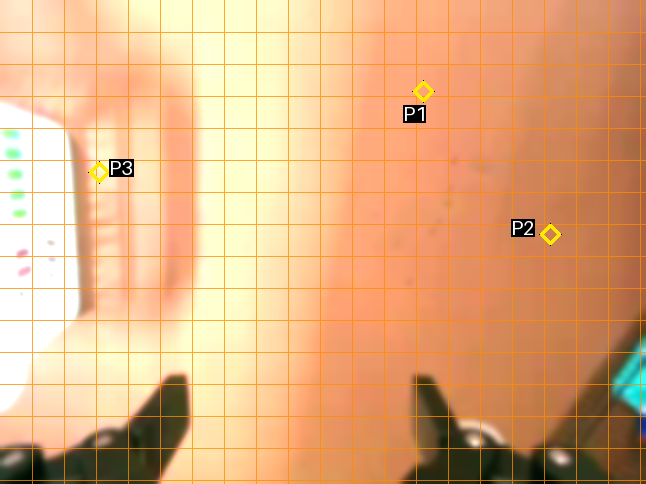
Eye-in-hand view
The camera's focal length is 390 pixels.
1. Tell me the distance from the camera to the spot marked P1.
48.9 centimetres
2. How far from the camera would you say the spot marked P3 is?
48.4 centimetres
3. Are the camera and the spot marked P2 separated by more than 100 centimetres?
nope
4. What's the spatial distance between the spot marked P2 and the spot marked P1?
26.3 centimetres
